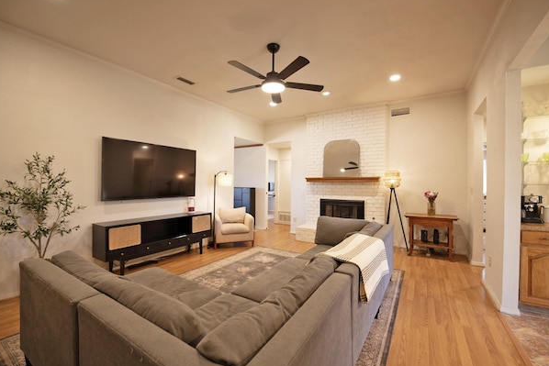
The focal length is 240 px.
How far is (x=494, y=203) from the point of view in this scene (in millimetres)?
2446

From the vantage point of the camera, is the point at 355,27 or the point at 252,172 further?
the point at 252,172

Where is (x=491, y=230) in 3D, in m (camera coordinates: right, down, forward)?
(2.41, 0.53, 2.54)

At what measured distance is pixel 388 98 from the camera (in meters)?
4.55

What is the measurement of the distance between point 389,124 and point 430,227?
2153 mm

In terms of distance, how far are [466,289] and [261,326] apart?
3.06 m

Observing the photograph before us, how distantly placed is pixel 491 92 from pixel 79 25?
456 centimetres

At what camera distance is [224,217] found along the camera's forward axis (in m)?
4.77

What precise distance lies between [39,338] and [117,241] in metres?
1.85

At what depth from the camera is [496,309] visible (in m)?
2.26

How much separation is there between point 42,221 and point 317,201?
455 centimetres

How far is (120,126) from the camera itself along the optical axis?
3.53 metres

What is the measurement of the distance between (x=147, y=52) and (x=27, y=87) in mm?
1347

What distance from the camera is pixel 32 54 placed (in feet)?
9.13

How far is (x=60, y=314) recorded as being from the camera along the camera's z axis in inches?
45.3

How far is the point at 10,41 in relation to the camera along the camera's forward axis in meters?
2.64

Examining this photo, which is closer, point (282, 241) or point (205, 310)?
point (205, 310)

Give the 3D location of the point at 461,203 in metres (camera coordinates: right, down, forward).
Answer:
(3.33, 0.36, 4.11)

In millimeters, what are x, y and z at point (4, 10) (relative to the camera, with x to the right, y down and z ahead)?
(-2644, -1689, 2408)

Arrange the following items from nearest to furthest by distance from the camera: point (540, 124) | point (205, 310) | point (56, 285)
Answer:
point (56, 285) < point (205, 310) < point (540, 124)

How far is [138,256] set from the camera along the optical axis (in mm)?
3261

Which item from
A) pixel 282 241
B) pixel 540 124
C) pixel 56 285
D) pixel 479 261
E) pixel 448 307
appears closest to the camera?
pixel 56 285

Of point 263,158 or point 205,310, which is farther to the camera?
point 263,158
